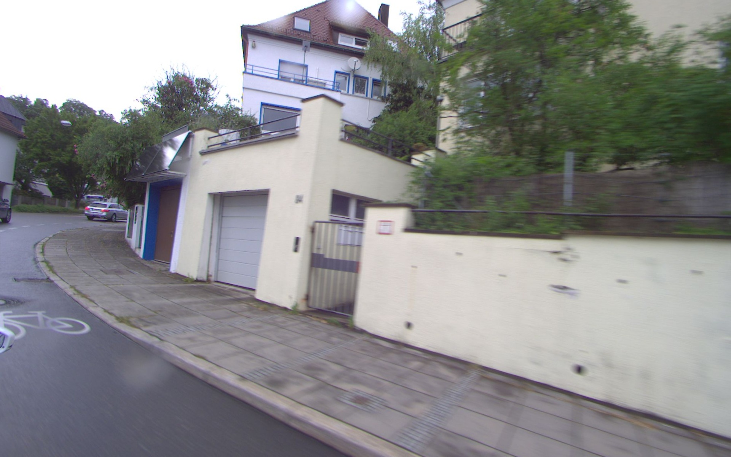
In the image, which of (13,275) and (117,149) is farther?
(117,149)

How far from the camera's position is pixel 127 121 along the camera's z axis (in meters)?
12.7

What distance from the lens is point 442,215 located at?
531 centimetres

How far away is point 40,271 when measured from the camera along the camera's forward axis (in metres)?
7.88

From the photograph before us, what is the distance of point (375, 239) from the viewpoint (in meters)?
5.69

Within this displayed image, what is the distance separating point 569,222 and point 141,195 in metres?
13.5

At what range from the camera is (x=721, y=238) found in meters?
3.65

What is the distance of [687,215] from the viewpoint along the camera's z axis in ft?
13.8

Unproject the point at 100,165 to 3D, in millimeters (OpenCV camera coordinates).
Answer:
(-8317, -2192, 11726)

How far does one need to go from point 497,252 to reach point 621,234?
140 centimetres

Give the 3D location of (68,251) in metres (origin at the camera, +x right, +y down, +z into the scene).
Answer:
(-8.96, 0.37, 11.27)

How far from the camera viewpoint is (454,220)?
5.41 metres

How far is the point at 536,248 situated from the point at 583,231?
0.56 metres

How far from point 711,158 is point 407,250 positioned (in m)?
3.59

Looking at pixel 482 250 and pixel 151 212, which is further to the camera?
pixel 151 212

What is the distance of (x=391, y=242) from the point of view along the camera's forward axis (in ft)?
18.1

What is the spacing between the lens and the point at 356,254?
748 centimetres

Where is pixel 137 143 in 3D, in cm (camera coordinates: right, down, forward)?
(-754, -301, 1234)

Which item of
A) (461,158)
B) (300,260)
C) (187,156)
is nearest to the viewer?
(300,260)

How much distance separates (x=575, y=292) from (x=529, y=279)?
1.60 feet

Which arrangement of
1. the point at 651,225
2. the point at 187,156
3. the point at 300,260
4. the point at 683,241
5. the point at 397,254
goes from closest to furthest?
the point at 683,241, the point at 651,225, the point at 397,254, the point at 300,260, the point at 187,156

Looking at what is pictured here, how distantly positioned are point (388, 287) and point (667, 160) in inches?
152

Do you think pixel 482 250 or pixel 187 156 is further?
pixel 187 156
